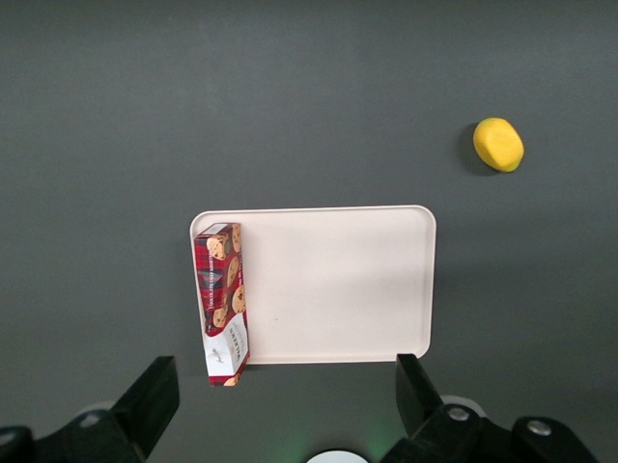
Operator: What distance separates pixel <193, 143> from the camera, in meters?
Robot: Depth: 0.549 meters.
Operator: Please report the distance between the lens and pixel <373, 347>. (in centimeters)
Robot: 62.8 centimeters from the camera.
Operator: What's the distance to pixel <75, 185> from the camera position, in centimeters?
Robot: 56.9 centimeters or so.
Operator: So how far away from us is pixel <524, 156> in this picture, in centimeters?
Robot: Somewhere near 54.4 centimeters.
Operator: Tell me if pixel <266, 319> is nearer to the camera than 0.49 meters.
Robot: no
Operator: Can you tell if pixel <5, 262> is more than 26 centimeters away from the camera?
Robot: yes
